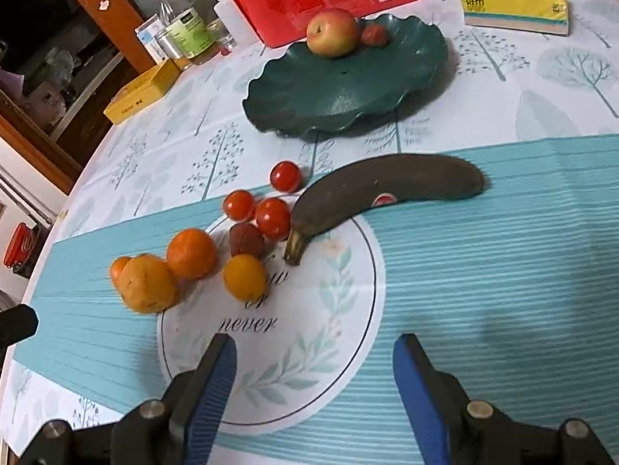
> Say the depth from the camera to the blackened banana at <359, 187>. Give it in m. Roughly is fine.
0.25 m
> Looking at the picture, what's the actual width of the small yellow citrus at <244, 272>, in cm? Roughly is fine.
3 cm
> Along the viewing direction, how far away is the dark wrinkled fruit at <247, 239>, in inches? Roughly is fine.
11 in
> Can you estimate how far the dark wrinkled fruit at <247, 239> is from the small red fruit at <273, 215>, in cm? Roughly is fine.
3 cm
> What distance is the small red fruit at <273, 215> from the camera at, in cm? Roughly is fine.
27 cm
